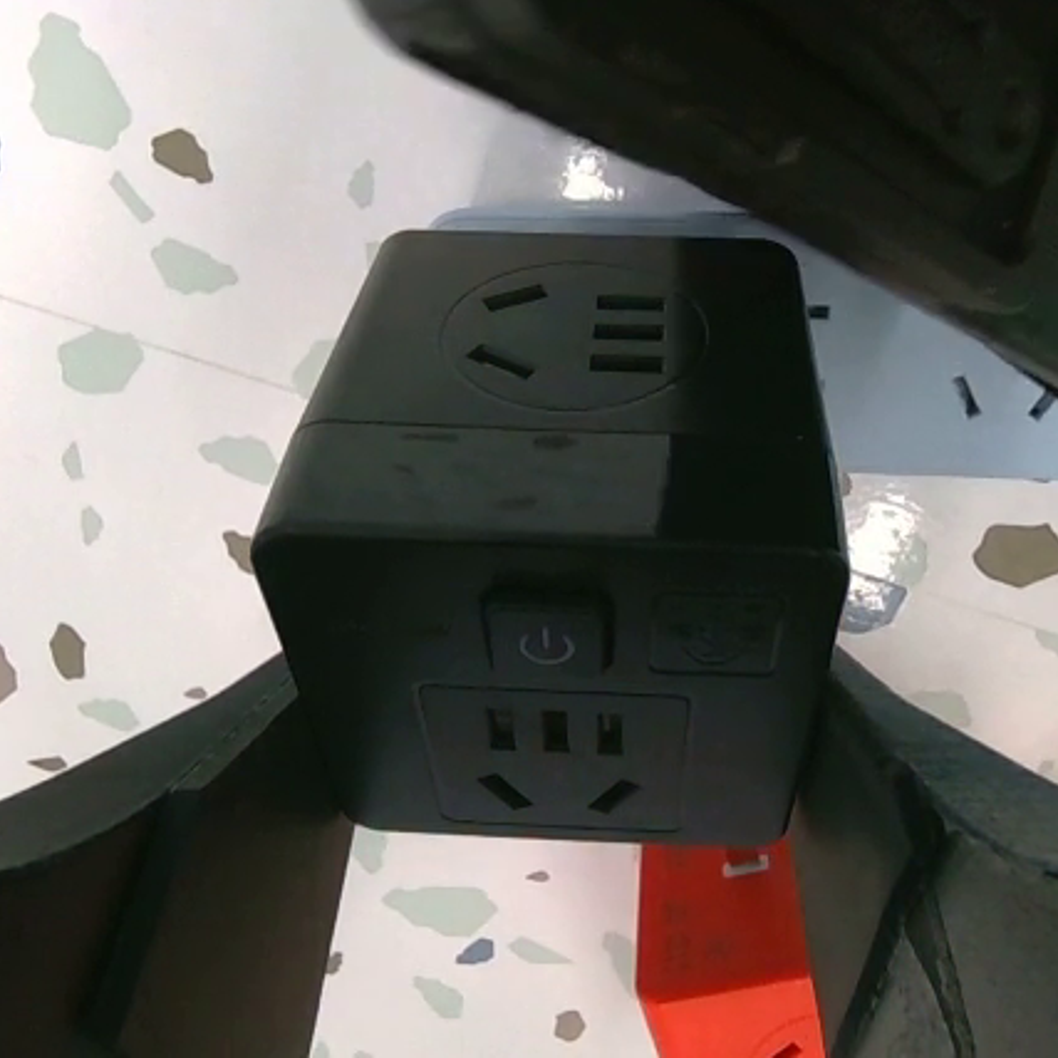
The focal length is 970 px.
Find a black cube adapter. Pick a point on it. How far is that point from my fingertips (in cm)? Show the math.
Where the fingertips would meet: at (569, 631), depth ≈ 14.8 cm
Black cube adapter: at (553, 573), depth ≈ 9.2 cm
Ahead = object depth − fingertip depth = 9.2 − 14.8 = -5.6 cm
Right of the fingertips ≈ 0.2 cm
Down from the fingertips ≈ -1.5 cm
Straight-line distance = √(ahead² + right² + down²) = √((-5.6)² + 0.2² + (-1.5)²) = 5.8 cm
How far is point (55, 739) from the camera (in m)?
0.226
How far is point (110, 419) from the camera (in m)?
0.202
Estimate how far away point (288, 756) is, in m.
0.105
